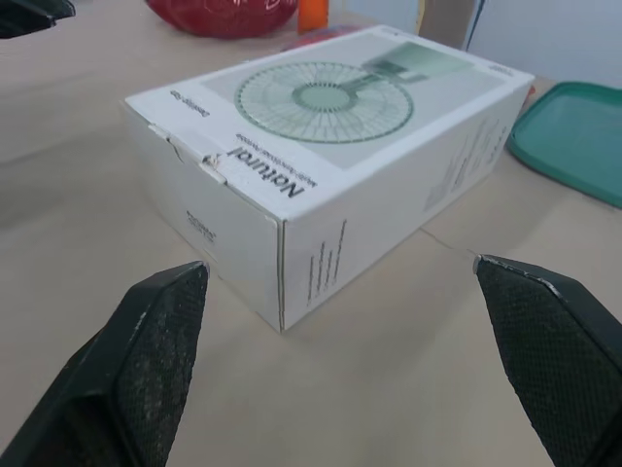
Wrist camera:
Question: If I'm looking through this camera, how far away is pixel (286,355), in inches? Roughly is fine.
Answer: 8

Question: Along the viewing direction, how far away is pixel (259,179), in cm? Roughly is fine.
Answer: 18

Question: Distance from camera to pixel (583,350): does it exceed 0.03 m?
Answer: Yes

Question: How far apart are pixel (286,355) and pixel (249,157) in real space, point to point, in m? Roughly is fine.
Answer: 0.11

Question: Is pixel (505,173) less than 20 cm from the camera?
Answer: No

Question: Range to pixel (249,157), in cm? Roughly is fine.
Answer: 19

